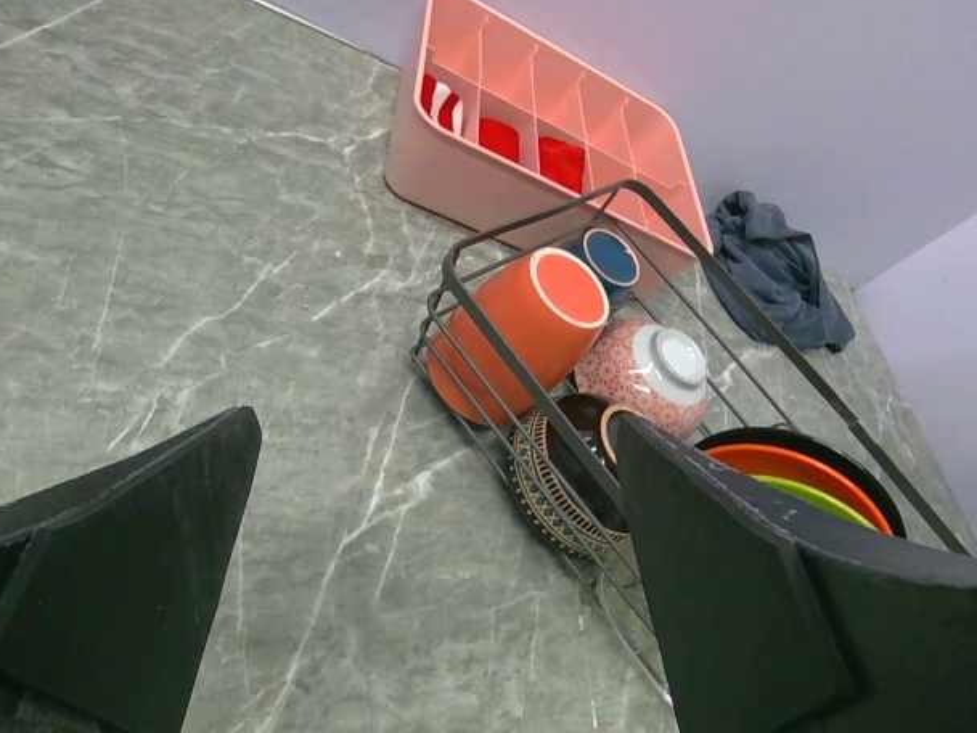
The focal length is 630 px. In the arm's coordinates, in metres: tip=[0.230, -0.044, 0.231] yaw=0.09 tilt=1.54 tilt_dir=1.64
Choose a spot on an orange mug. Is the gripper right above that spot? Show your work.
Orange mug: at (547, 303)
Where the gripper would land: (226, 630)
Offset right in the picture ≈ 0.109 m
Offset up in the picture ≈ 0.157 m
Picture right, in the arm's axes = (cos(yaw), sin(yaw)) = (cos(0.09), sin(0.09)) = (0.996, 0.090)
Picture up, in the arm's axes = (-sin(yaw), cos(yaw)) = (-0.090, 0.996)
Move = offset right * picture right + offset up * picture up = 0.109 * (0.996, 0.090) + 0.157 * (-0.090, 0.996) = (0.094, 0.166) m
New position = tip + move = (0.230, -0.044) + (0.094, 0.166) = (0.324, 0.122) m
Distance to move = sqrt(0.094^2 + 0.166^2) = 0.191 m
Lined up (within 0.02 m)? 0.191 >= 0.02, so no
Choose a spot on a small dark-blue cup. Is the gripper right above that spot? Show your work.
Small dark-blue cup: at (600, 246)
Where the gripper would land: (226, 630)
Offset right in the picture ≈ 0.177 m
Offset up in the picture ≈ 0.257 m
Picture right, in the arm's axes = (cos(yaw), sin(yaw)) = (cos(0.09), sin(0.09)) = (0.996, 0.090)
Picture up, in the arm's axes = (-sin(yaw), cos(yaw)) = (-0.090, 0.996)
Move = offset right * picture right + offset up * picture up = 0.177 * (0.996, 0.090) + 0.257 * (-0.090, 0.996) = (0.153, 0.272) m
New position = tip + move = (0.230, -0.044) + (0.153, 0.272) = (0.383, 0.228) m
Distance to move = sqrt(0.153^2 + 0.272^2) = 0.312 m
Lined up (within 0.02 m)? 0.312 >= 0.02, so no
